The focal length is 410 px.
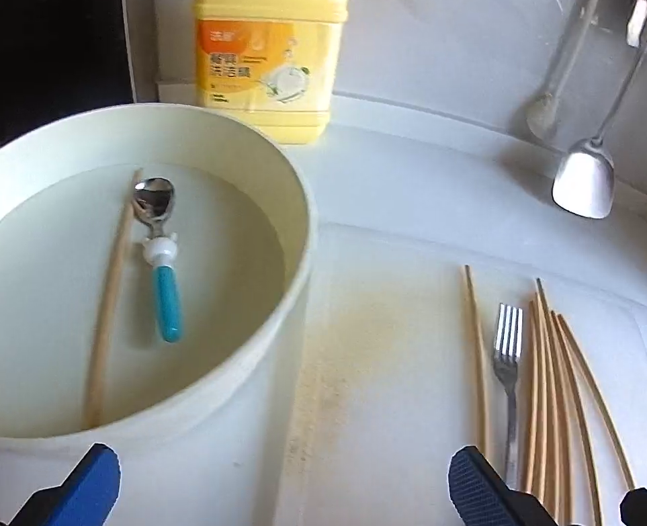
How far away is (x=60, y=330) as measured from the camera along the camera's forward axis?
22.0cm

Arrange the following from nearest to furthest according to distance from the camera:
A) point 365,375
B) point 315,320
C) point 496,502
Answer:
point 496,502 → point 365,375 → point 315,320

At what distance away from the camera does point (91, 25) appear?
1.011 feet

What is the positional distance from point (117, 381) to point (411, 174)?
34.5 cm

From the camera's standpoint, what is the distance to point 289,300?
193 mm

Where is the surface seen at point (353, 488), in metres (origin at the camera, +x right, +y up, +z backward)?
(0.018, -0.120, -0.198)

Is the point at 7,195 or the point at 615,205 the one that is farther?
the point at 615,205

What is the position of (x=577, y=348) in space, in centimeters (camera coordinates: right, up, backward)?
(20.9, -6.0, -28.6)

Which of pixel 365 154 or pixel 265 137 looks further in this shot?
pixel 365 154

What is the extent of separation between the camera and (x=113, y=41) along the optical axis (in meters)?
0.33

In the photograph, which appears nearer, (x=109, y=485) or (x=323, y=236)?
(x=109, y=485)

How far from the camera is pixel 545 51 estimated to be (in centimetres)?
39.6

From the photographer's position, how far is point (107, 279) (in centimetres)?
25.2

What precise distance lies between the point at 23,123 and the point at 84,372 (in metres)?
0.36

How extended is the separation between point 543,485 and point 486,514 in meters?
0.18

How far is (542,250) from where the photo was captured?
1.266ft

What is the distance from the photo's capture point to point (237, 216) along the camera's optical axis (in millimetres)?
309

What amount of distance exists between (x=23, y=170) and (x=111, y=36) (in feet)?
0.51

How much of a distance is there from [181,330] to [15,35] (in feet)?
1.26

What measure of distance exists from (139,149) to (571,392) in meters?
0.41

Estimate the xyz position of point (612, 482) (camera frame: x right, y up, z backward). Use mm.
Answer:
(218, -145, -215)

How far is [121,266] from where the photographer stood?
0.26m

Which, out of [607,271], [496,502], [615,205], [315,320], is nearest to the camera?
[496,502]
